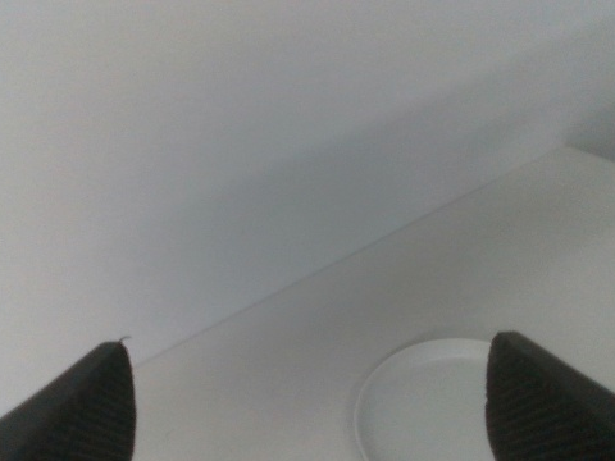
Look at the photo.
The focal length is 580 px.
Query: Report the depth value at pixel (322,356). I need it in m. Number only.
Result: 0.64
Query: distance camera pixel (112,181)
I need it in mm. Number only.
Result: 575
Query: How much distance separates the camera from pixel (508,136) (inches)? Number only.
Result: 33
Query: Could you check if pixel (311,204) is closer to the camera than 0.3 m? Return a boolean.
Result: false
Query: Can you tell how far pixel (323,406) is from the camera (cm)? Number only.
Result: 59
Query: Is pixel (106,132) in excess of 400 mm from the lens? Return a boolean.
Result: true
